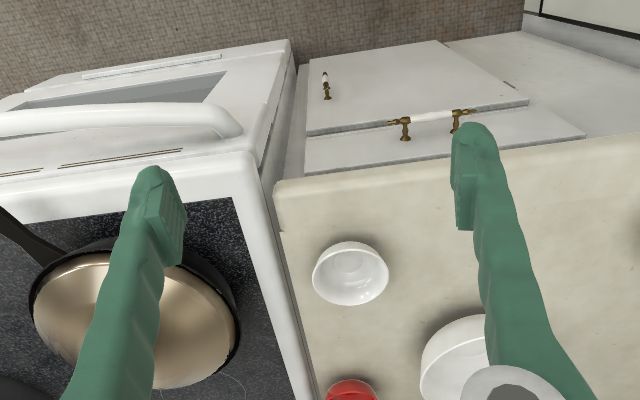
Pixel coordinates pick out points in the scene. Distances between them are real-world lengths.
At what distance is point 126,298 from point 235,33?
4.130ft

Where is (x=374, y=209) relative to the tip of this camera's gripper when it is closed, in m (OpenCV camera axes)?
(0.073, 0.024, 0.304)

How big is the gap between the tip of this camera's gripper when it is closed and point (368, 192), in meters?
0.30

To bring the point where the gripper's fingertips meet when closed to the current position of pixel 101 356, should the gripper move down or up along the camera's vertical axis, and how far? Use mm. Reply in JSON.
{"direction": "down", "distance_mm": 49}

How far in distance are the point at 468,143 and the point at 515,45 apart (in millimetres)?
1056

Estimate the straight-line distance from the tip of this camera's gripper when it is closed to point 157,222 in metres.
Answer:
0.07

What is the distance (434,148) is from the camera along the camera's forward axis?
539mm

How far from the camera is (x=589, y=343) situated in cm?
62.9

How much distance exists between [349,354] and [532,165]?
1.338 ft

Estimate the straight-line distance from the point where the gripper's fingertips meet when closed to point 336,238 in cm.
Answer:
33.5

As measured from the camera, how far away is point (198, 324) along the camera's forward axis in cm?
46.1

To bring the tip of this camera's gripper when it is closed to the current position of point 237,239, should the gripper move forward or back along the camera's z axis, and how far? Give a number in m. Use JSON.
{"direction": "forward", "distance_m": 0.313}

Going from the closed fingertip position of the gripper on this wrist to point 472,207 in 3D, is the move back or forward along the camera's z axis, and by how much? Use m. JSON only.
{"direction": "back", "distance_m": 0.038}

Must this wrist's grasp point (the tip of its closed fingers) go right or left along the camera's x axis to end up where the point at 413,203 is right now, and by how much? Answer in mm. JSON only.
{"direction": "right", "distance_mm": 122}

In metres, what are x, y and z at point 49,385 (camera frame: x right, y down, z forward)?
(-0.467, 0.320, 0.652)

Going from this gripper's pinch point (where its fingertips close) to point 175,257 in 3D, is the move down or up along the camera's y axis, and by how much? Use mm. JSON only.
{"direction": "down", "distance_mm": 35}

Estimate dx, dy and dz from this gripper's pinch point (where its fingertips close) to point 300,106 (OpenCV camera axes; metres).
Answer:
(-0.040, -0.196, 0.663)

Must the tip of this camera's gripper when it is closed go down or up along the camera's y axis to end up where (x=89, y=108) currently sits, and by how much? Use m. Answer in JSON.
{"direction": "up", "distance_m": 0.104}

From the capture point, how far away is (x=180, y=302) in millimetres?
445

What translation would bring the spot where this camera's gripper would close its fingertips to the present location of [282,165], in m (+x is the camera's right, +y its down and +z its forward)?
(-0.065, -0.051, 0.516)
